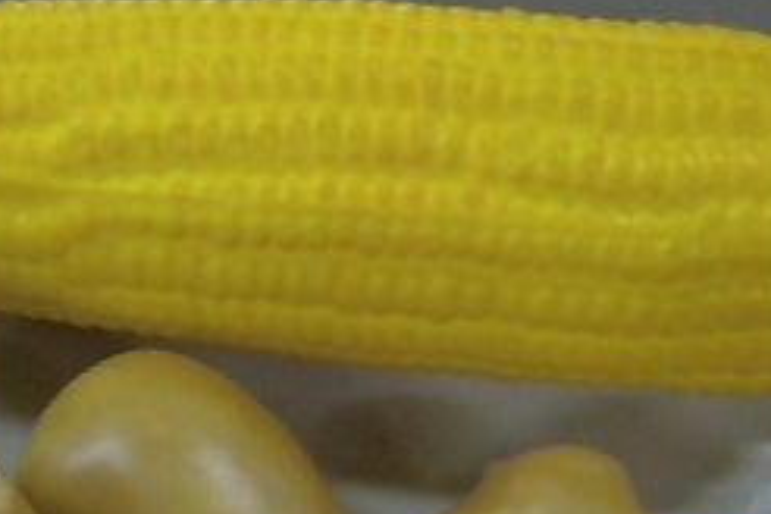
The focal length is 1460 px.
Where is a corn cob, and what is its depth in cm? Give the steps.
Location: (358, 183)
Edges: (322, 355), (349, 2)
Span in pixels = √((349 − 322)² + (355 − 2)²) = 354 px
True span ≈ 4.5 cm
Distance from the camera = focal length × true span / span in pixels = 1460 × 4.5 / 354 = 18.6 cm
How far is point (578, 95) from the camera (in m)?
0.181
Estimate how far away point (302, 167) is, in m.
0.178
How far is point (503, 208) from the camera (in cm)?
18.0
